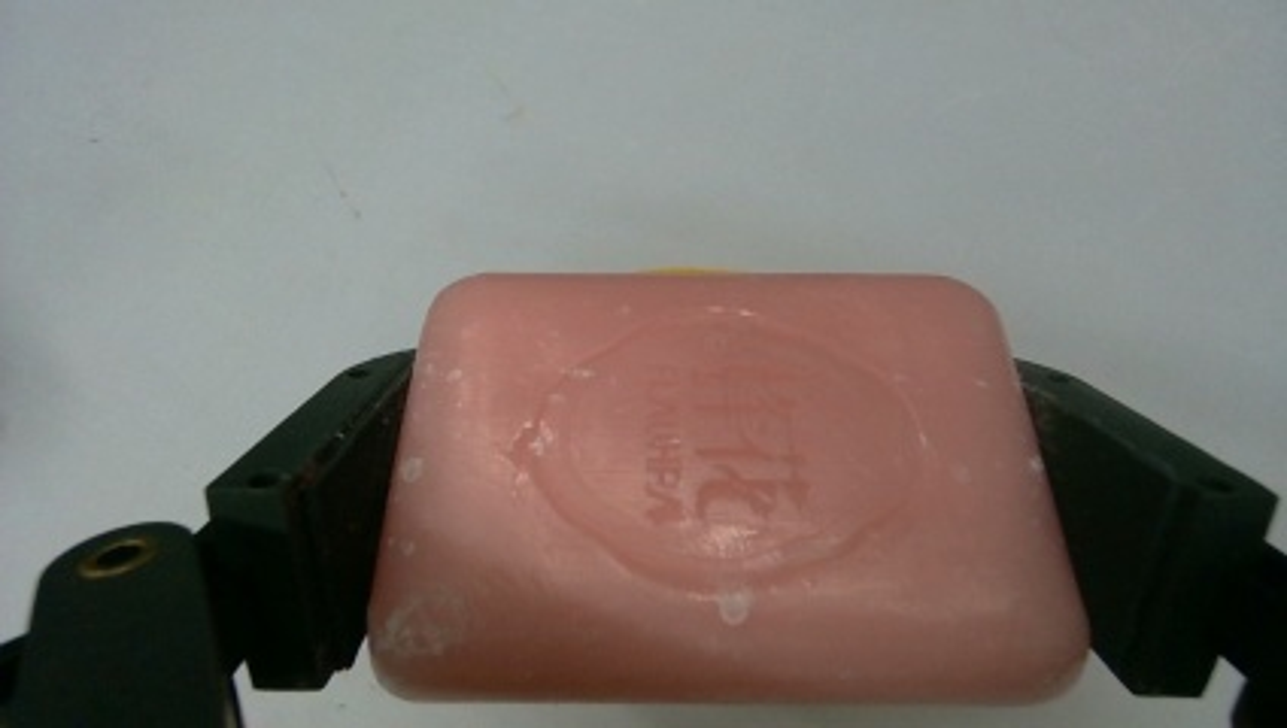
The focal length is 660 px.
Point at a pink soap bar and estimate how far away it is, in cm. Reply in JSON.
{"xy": [720, 508], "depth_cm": 7.1}
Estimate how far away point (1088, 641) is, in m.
0.070
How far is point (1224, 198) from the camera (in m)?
0.186
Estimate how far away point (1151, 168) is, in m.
0.195
